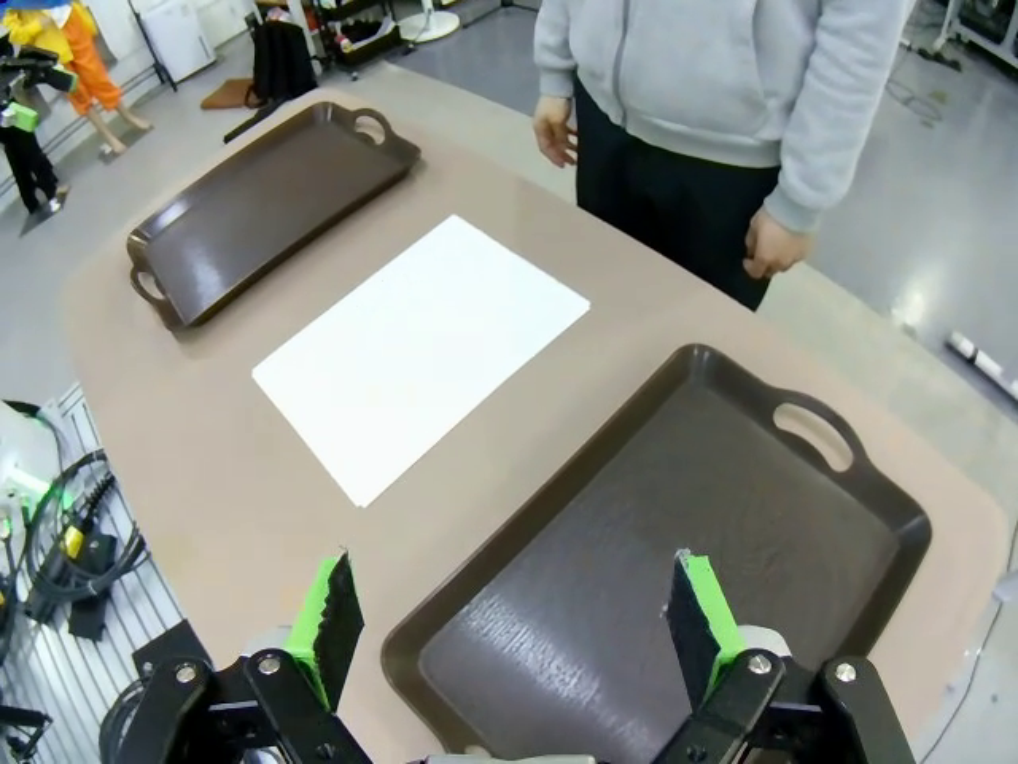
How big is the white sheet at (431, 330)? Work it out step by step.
True span ≈ 29.4 cm
Edge pixels: (305, 442), (517, 256)
Span in the image = √((517 - 305)² + (442 - 256)²) = 282 px
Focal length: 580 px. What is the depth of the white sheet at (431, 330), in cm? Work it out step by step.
Distance = focal length × true span / span in the image = 580 × 29.4 / 282 = 60.5 cm
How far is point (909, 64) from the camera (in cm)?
245.0
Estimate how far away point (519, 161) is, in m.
2.07
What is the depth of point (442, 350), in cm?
55.8
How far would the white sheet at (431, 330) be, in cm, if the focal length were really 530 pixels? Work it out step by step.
Distance = focal length × true span / span in the image = 530 × 29.4 / 282 = 55.3 cm
